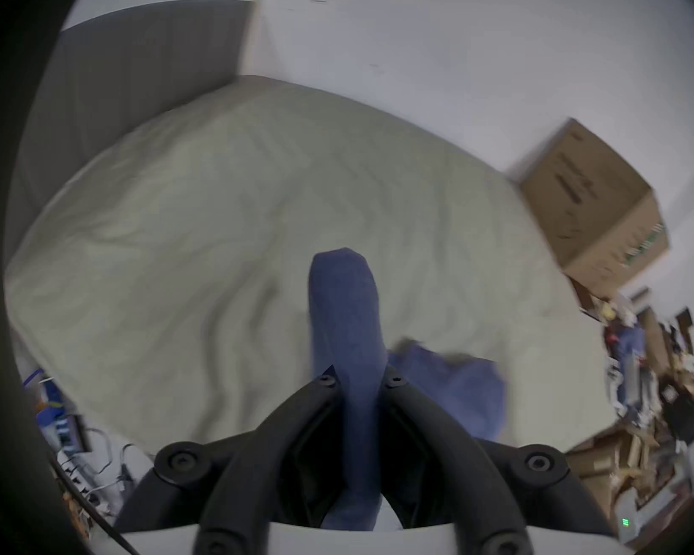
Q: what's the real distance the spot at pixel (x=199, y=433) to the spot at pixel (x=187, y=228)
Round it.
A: Approximately 29 cm.
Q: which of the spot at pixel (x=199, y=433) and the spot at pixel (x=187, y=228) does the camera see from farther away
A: The spot at pixel (x=187, y=228) is the farther one.
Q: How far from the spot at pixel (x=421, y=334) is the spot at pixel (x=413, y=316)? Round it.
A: It's about 3 cm.
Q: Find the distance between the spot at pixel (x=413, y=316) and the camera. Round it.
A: Estimated at 37 cm.
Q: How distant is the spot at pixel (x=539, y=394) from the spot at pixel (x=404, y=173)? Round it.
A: Roughly 64 cm.
